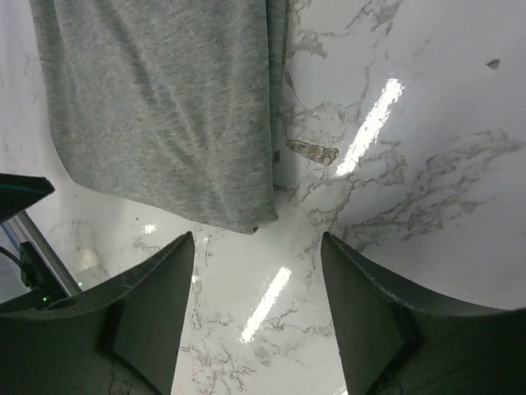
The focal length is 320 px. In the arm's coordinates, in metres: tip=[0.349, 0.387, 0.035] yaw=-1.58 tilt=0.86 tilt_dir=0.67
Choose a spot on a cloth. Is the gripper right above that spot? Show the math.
Cloth: at (163, 86)
Going straight down, the gripper lands at: (284, 229)
Offset right in the image ≈ -0.063 m
Offset up in the image ≈ 0.072 m
Image right, in the arm's axes = (cos(yaw), sin(yaw)) = (cos(-1.58), sin(-1.58)) = (-0.009, -1.000)
Image up, in the arm's axes = (-sin(yaw), cos(yaw)) = (1.000, -0.009)
Move = offset right × image right + offset up × image up = -0.063 × (-0.009, -1.000) + 0.072 × (1.000, -0.009) = (0.073, 0.062) m
New position = tip + move = (0.349, 0.387) + (0.073, 0.062) = (0.422, 0.449) m
Distance to move = √(0.073² + 0.062²) = 0.096 m
Lined up (within 0.02 m)? 0.096 ≥ 0.02, so no
